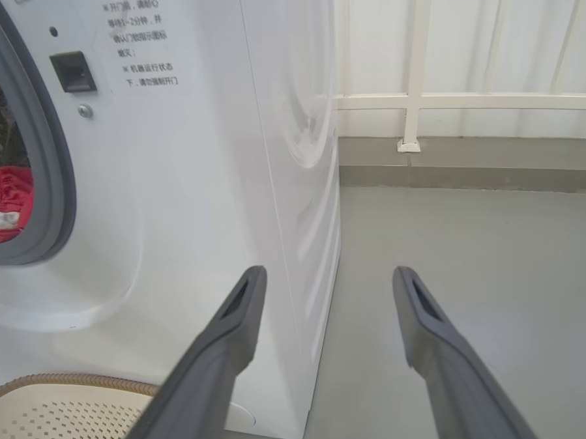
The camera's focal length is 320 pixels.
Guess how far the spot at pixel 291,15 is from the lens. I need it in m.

It's roughly 0.290 m from the lens.

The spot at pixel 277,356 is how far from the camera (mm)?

Its depth is about 296 mm.

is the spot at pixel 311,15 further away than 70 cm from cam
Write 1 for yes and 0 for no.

0

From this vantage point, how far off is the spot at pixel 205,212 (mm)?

The depth is 216 mm.

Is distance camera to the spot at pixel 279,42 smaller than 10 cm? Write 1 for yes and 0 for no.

0

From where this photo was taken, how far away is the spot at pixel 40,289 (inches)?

The depth is 13.9 in.

